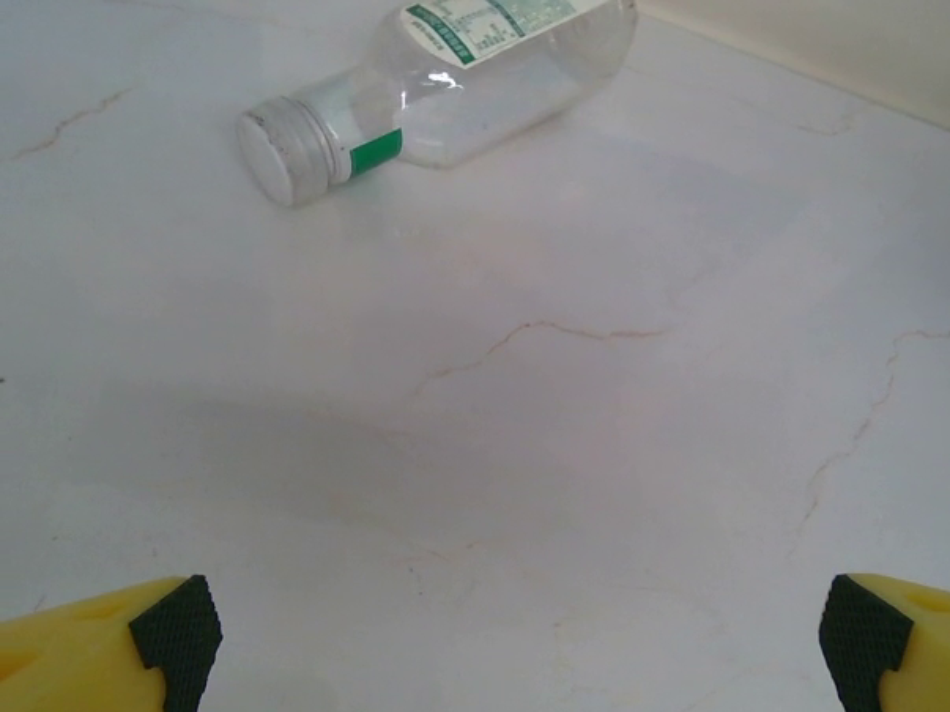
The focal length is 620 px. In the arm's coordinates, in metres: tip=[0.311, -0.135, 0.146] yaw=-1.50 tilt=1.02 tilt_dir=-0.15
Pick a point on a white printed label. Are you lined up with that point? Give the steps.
White printed label: pixel (463, 32)
Where the gripper would land if lowered straight down: (382, 678)
Offset right in the image ~ 0.001 m
Offset up in the image ~ 0.246 m
Image right, in the arm's axes = (cos(yaw), sin(yaw)) = (cos(-1.50), sin(-1.50)) = (0.071, -0.997)
Image up, in the arm's axes = (-sin(yaw), cos(yaw)) = (0.997, 0.071)
Move = offset right * image right + offset up * image up = 0.001 * (0.071, -0.997) + 0.246 * (0.997, 0.071) = (0.245, 0.016) m
Goal = tip + move = (0.311, -0.135) + (0.245, 0.016) = (0.556, -0.119) m
Distance to move = sqrt(0.245**2 + 0.016**2) = 0.246 m
Lined up (within 0.02 m)? 0.246 >= 0.02, so no
